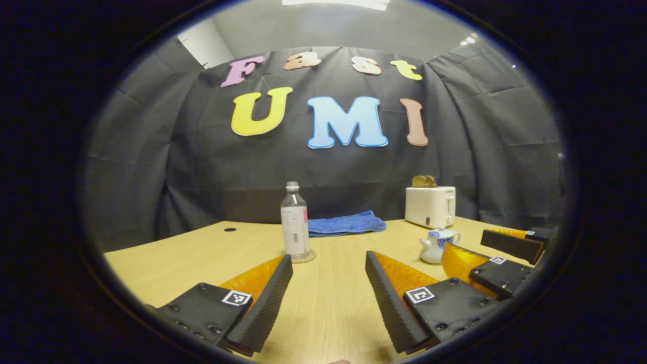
In this photo, does the point at (212,99) lie less than 200 cm from the point the shot was taken from? Answer yes or no. yes
Of the bottle at (294,222) and the point at (266,81), which one is farther from the camera? The point at (266,81) is the more distant one.
From where this photo was taken, how far away is the point at (354,248)? I need it in cm. Maybe 41.2 cm.
Check if the point at (303,232) is closer to camera than the point at (250,198). Answer yes or no. yes
distance camera the point at (242,203)
I need it in cm. Estimated at 72.3 cm.
Checking: how far is the point at (252,178) from my camera right now? I need it in cm. 72.2 cm from the camera.
